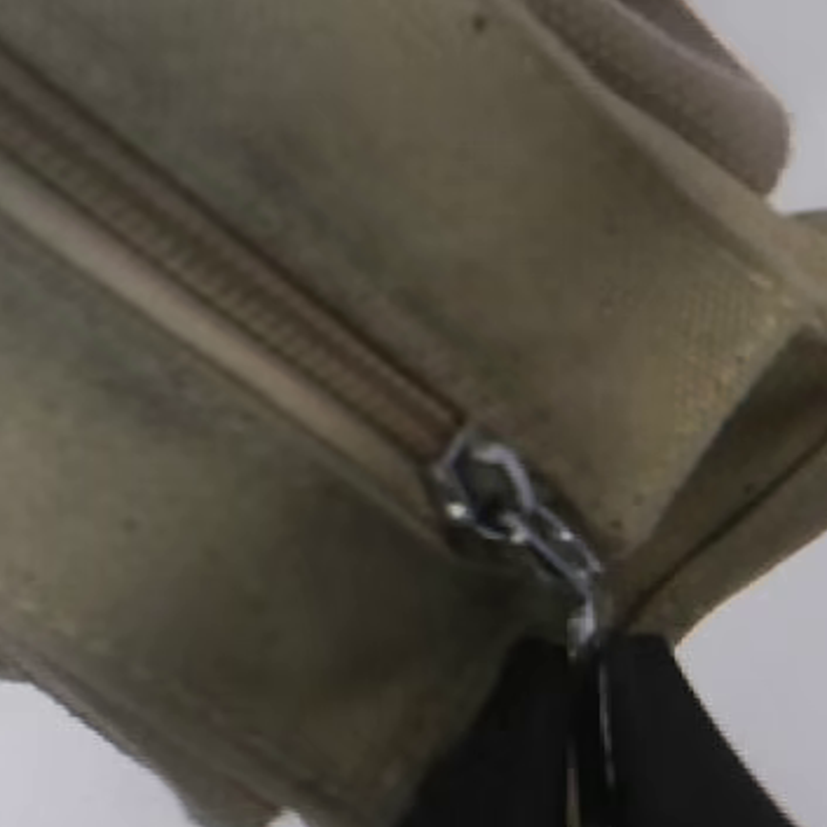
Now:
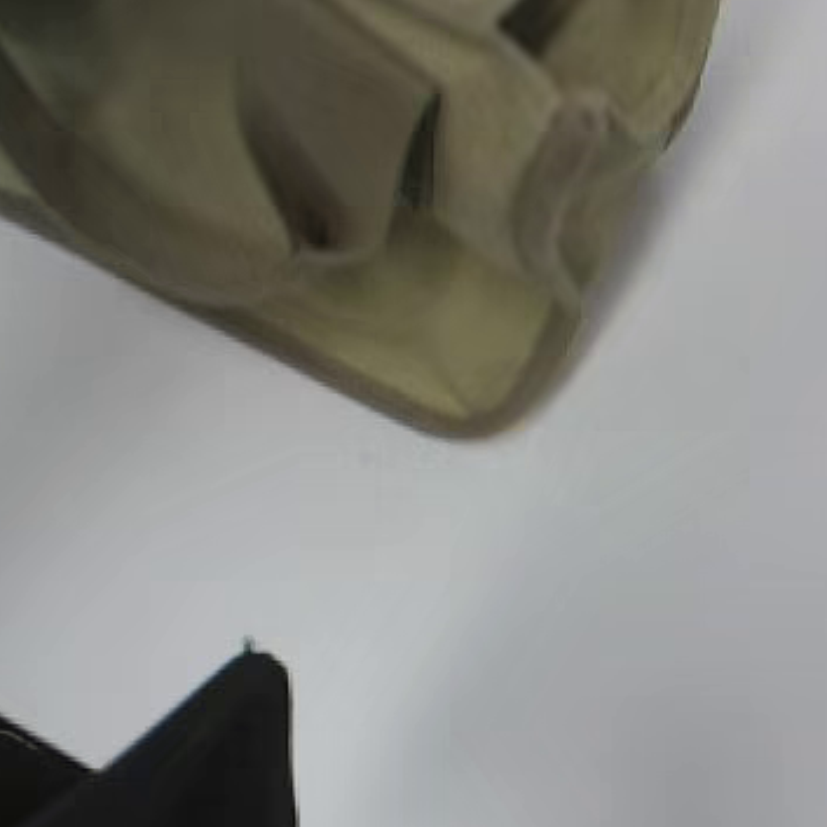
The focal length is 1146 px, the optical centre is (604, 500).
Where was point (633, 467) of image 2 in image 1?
hidden
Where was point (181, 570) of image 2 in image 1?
out of view
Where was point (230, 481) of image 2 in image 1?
out of view
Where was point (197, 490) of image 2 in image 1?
out of view
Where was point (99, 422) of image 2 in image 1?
out of view
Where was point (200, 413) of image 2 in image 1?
out of view
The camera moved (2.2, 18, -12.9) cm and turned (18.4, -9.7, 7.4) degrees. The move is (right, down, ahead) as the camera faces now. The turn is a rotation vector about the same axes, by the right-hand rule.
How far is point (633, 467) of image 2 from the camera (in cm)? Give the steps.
Match in image 1: hidden, so can't triangulate
Depth by eye ≈ 41.6 cm
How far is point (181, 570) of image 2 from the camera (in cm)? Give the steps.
Match in image 1: out of view, so can't triangulate
Depth by eye ≈ 39.5 cm
